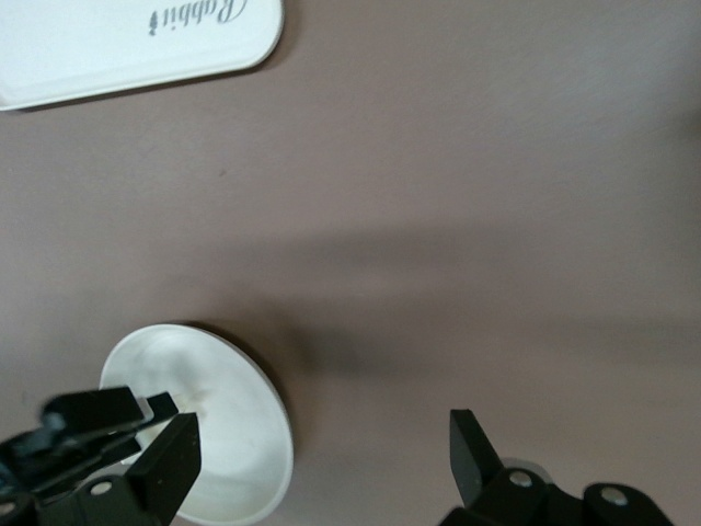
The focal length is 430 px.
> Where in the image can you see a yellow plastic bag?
Not found.
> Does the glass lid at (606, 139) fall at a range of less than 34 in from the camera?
Can't see any glass lid.
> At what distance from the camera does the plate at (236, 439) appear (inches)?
15.2 in.
